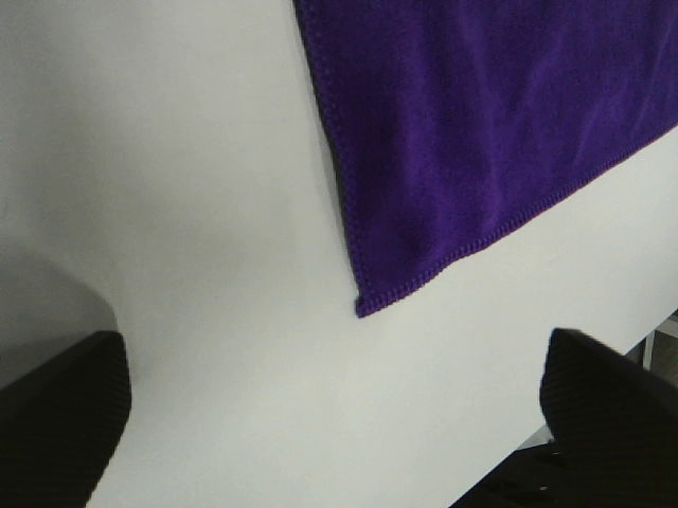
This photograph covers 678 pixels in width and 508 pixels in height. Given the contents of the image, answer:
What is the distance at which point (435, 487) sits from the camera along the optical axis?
21.6cm

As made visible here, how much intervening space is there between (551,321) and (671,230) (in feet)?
0.352

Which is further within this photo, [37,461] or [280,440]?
[280,440]

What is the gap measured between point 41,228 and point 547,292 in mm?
197

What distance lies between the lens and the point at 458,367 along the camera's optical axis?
8.09 inches

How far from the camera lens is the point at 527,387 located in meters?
0.239

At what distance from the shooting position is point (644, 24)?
0.712 feet

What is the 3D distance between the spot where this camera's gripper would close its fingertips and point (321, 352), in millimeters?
42

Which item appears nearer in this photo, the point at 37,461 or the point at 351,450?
the point at 37,461

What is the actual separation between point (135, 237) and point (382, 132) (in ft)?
0.242

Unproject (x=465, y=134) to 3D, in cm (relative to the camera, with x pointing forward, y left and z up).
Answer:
(17.0, -4.2, 3.1)

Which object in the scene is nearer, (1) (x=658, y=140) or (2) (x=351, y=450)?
(2) (x=351, y=450)

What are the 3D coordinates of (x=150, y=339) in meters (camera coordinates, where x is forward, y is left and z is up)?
(0.129, 0.045, -0.027)

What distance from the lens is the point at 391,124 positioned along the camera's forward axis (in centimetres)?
15.3

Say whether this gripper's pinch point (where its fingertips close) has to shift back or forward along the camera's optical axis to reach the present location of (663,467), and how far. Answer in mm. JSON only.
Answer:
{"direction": "back", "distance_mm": 38}

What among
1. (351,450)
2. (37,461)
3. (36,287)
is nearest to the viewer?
(37,461)

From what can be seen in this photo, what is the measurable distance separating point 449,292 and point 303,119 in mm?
90

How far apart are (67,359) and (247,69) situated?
0.243 feet

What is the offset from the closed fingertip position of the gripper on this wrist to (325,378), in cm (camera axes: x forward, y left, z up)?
(4.5, 0.4, -1.5)

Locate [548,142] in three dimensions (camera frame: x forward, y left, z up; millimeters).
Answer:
(198, -80, 33)

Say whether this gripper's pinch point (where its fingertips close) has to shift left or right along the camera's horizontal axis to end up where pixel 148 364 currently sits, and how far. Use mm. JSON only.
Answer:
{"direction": "left", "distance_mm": 46}

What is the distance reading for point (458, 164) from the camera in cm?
17.2

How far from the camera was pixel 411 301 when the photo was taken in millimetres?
180

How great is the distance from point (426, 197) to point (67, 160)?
0.103 meters

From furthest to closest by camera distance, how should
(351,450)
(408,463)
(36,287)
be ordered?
(408,463) → (351,450) → (36,287)

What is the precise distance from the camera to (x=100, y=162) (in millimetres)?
112

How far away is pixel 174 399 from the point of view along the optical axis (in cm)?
13.6
